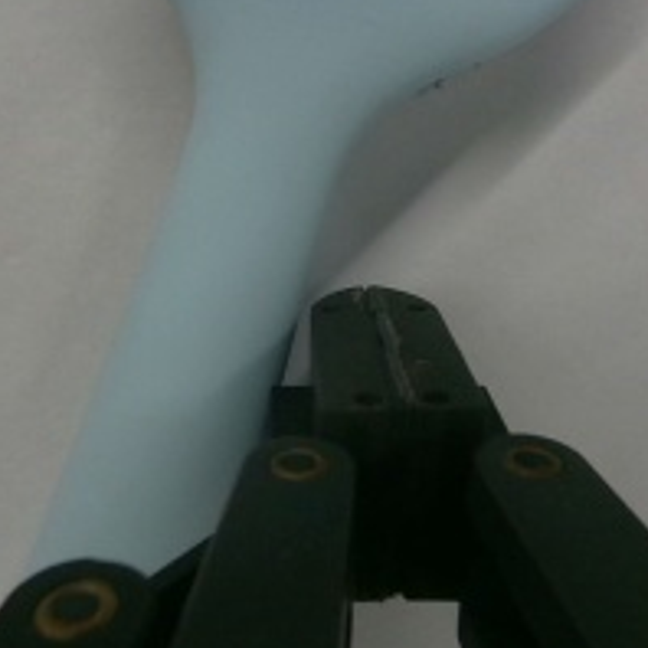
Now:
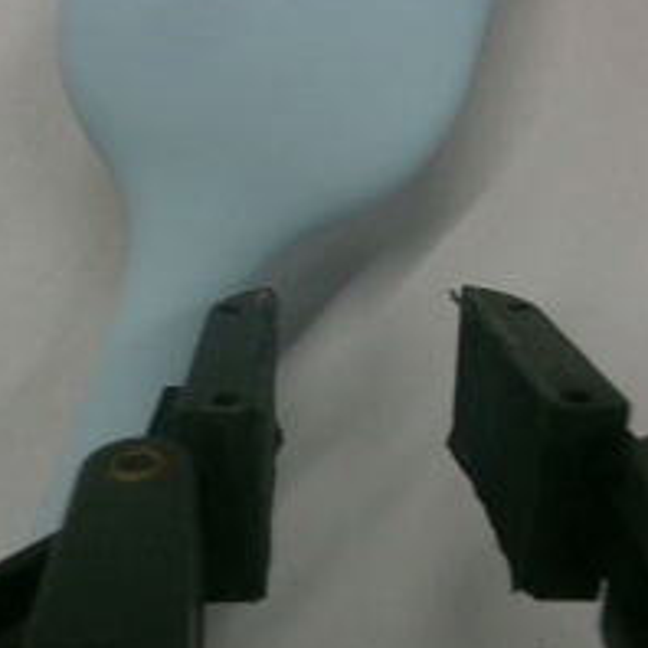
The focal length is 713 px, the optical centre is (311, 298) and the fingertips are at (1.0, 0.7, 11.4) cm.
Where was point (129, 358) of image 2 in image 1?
[191, 251]
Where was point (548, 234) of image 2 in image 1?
out of view
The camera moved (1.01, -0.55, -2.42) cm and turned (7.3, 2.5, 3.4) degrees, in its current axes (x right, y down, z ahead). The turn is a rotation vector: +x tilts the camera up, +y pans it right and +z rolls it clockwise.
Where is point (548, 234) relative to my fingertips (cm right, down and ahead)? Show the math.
Match in image 1: out of view, so can't triangulate
Depth by eye ≈ 15.2 cm
Right of the camera = (x - centre x) × depth / focal length = (548 - 311) × 15.2 / 713 = 5.1 cm
Down from the camera = (y - centre y) × depth / focal length = (234 - 298) × 15.2 / 713 = -1.4 cm
Offset = (right, down, depth) - fingertips = (5.1, -1.4, 15.2) - (1.0, 0.7, 11.4) = (4.1, -2.1, 3.8) cm
Between the fingers? no
